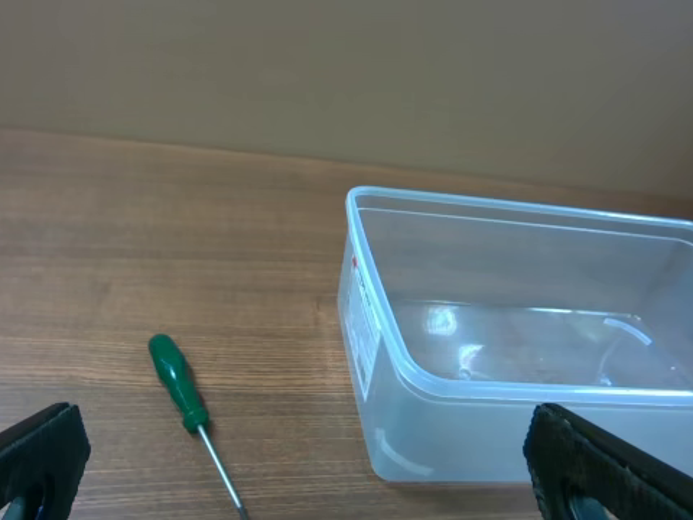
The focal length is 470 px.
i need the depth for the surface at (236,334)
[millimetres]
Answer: Approximately 331 millimetres
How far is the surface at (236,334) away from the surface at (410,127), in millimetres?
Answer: Approximately 398 millimetres
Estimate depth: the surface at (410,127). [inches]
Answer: Approximately 24.3 inches
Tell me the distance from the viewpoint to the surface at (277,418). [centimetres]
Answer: Approximately 28.3 centimetres
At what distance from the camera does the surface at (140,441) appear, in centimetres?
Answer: Approximately 25.0 centimetres
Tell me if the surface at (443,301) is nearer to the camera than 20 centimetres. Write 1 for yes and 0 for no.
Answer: 0
